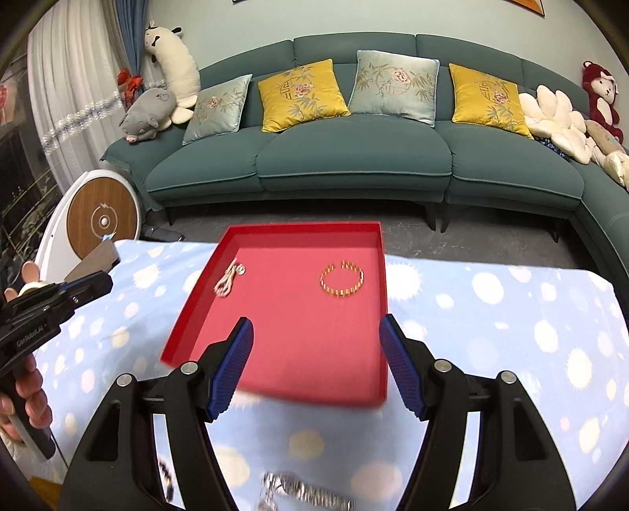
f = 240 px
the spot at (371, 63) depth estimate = 0.885 metres
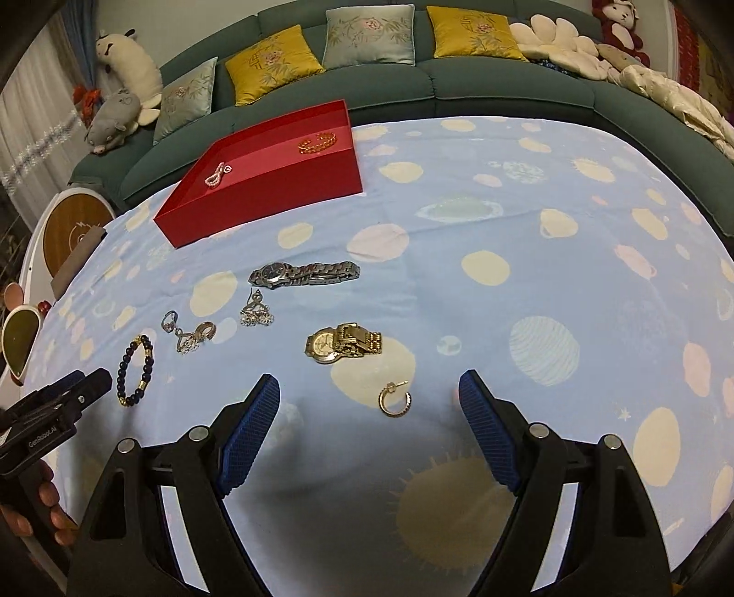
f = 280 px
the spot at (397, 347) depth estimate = 0.163 metres
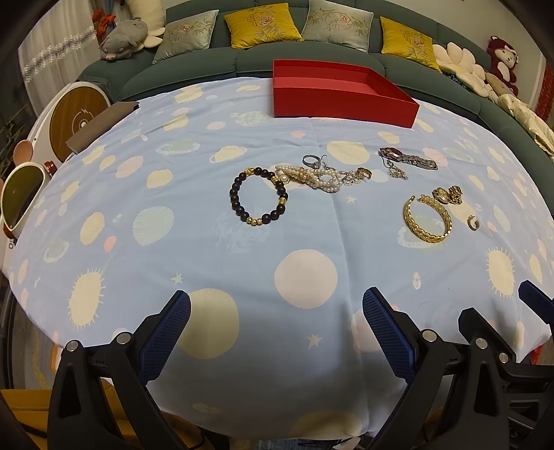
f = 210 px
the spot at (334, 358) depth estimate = 0.122 metres
